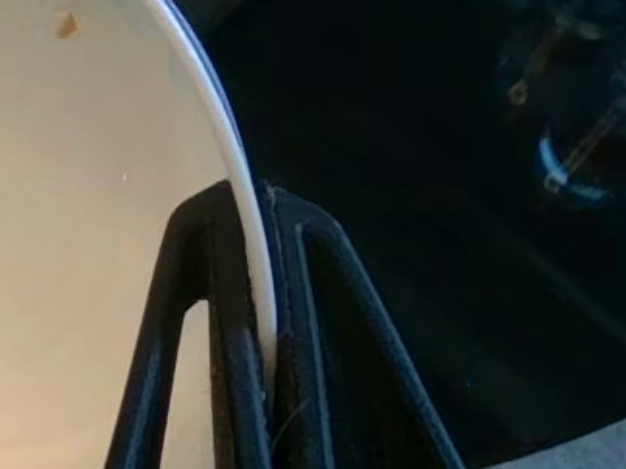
(1) Check: point (446, 385) nearer than 12 inches to camera?
A. Yes B. No
Solution: B
(2) What's the depth of point (564, 31) in this frame?
A. 33.8 inches B. 89.1 inches C. 54.9 inches D. 20.8 inches
Solution: D
(3) Find the distance between point (457, 219) and the camera.
A. 28.7 inches B. 18.8 inches
Solution: B
(4) How far from the camera would you say point (218, 16) is?
A. 93.1 inches B. 19.3 inches C. 55.1 inches D. 32.7 inches
Solution: B
(5) dist point (218, 16) to point (513, 322)?
A. 7.9 inches B. 14.4 inches C. 48.0 inches D. 26.3 inches
Solution: A
(6) How far from point (564, 31) is point (446, 385)?
A. 15.6 inches B. 7.9 inches
Solution: B
(7) Looking at this photo, what's the depth of point (365, 56)?
A. 10.1 inches B. 19.8 inches
Solution: B
(8) What depth would a depth sensor at the camera report for point (524, 277)?
A. 18.6 inches B. 9.0 inches
Solution: A
